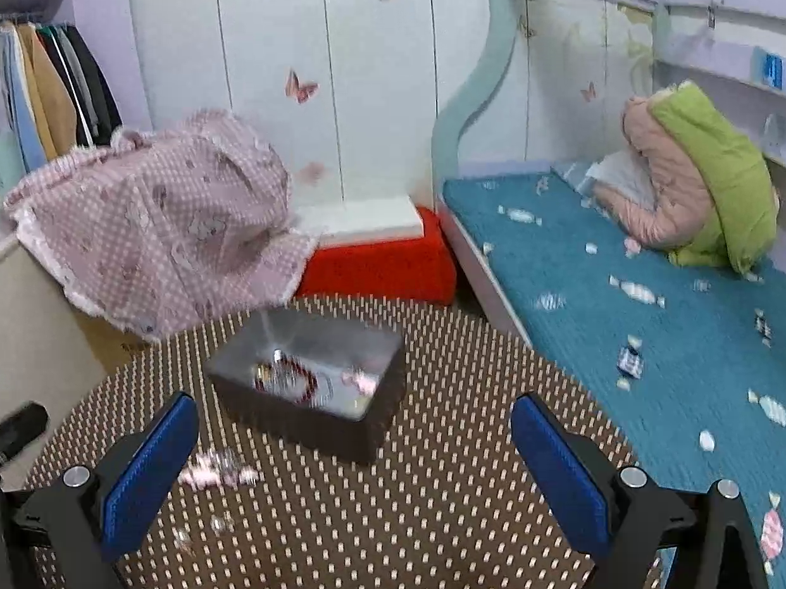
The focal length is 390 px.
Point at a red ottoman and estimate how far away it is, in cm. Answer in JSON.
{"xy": [402, 269], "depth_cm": 137.6}
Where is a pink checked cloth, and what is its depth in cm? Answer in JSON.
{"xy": [162, 232], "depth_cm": 81.6}
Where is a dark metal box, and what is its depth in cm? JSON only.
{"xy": [345, 421], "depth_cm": 25.0}
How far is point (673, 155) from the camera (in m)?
0.841
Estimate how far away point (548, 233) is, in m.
1.116
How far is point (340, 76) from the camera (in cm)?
131.9
